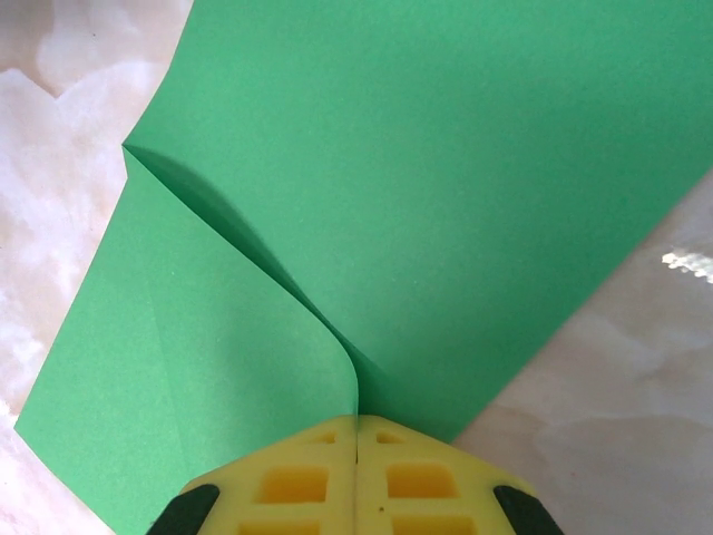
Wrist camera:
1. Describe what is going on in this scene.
A yellow gripper is at a fold in a green sheet of paper, with its fingers closed together. The paper lies on a pale, marbled surface, and a bright glint shows on that surface at the right.
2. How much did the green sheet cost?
I can't tell what it cost from the photo.
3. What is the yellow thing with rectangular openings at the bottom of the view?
It looks like the pair of fingers of the gripper.
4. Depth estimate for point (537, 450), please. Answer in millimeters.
80
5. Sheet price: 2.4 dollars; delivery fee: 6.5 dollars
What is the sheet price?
2.4 dollars
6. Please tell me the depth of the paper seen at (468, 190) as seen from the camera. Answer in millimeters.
76
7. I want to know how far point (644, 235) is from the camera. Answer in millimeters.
68
